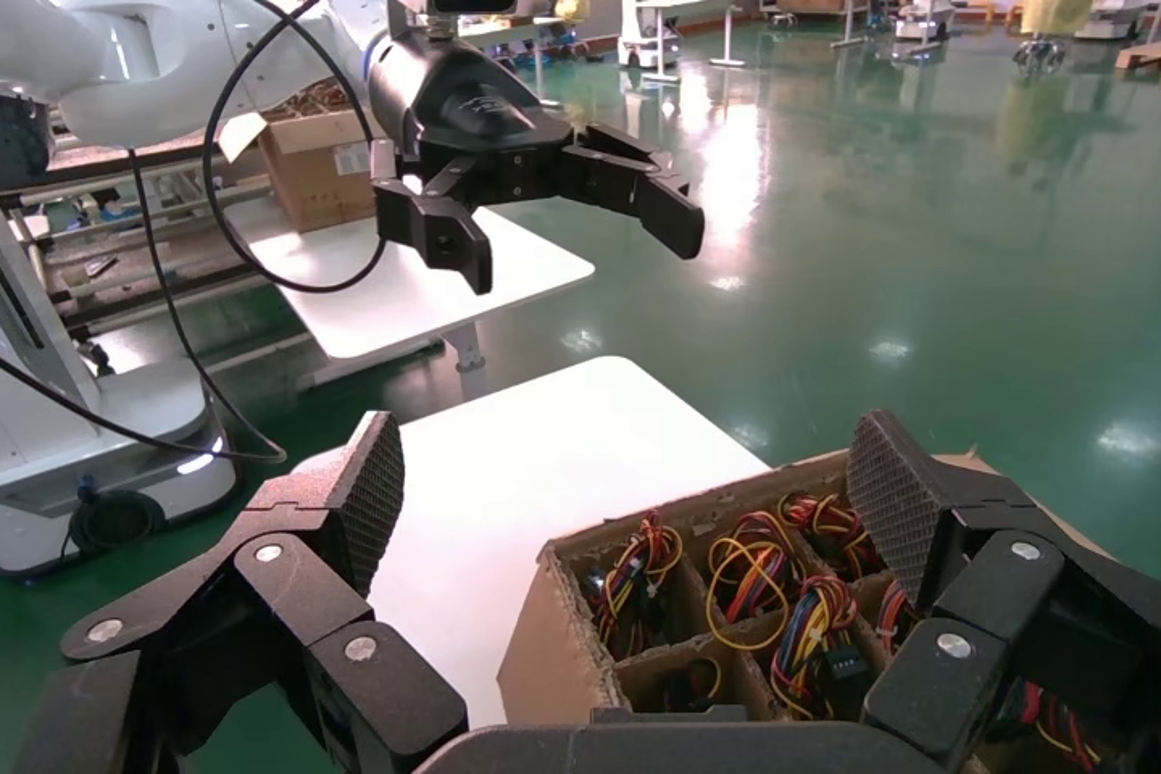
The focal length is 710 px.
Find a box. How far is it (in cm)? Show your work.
Position in the image: (313, 145)
Endpoints: (306, 117), (332, 225)
Apparent size = √((332 − 306)² + (225 − 117)²) = 111 px
Physical size ≈ 26.6 cm
Depth = focal length × physical size ÷ apparent size = 710 × 26.6 ÷ 111 = 170.1 cm
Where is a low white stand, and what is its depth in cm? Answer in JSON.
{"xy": [579, 447], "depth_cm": 99.3}
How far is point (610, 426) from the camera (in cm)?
103.2
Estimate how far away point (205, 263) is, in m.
2.248
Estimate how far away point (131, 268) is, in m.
2.207
